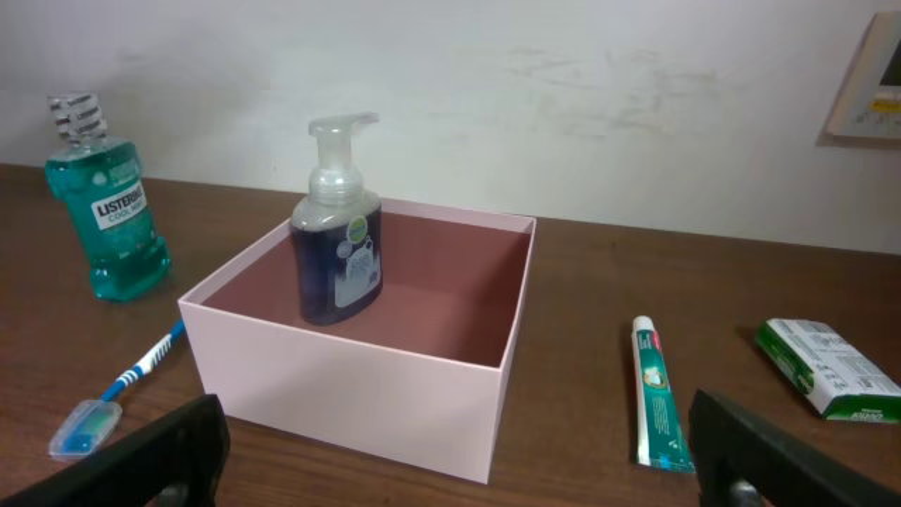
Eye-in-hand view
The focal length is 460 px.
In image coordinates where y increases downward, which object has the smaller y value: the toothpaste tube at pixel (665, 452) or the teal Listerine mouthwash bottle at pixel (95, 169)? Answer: The teal Listerine mouthwash bottle
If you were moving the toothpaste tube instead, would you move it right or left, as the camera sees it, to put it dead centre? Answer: Left
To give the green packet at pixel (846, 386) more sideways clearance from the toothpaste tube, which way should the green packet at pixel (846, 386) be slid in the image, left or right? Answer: Right
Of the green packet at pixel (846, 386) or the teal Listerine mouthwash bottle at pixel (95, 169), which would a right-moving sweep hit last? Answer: The green packet
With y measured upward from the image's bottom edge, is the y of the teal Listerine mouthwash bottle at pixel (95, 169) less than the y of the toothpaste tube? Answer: No
